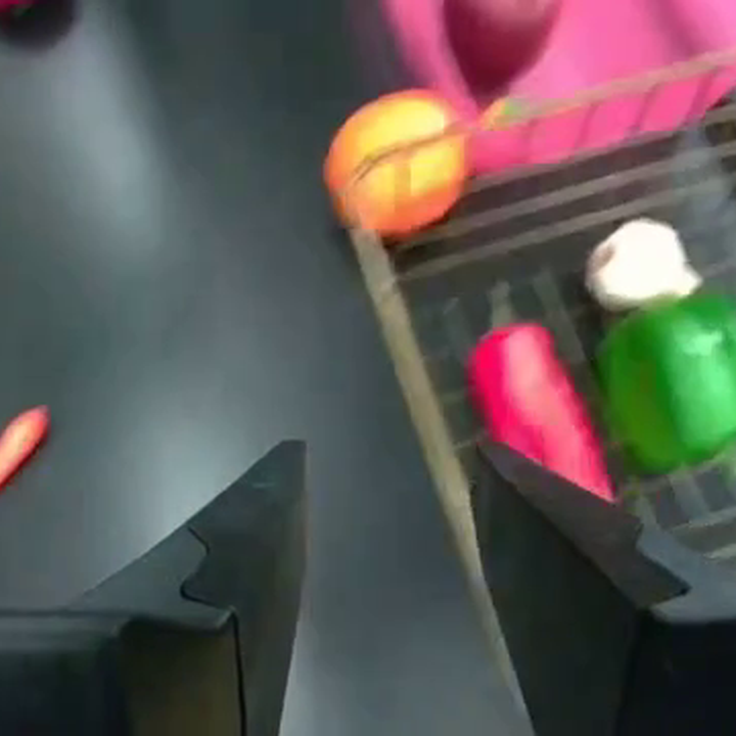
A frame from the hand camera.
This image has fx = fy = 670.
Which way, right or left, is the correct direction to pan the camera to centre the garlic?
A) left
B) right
B)
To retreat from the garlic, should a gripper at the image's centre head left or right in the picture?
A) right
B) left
B)
